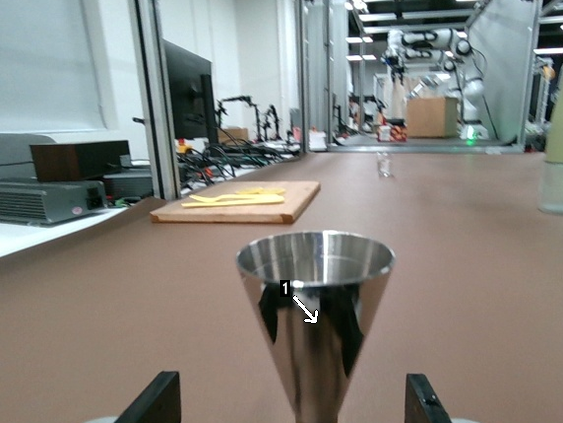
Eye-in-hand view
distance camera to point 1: 11.5 cm.
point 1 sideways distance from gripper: Right by 1.0 cm.
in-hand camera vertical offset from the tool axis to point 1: Up by 4.1 cm.
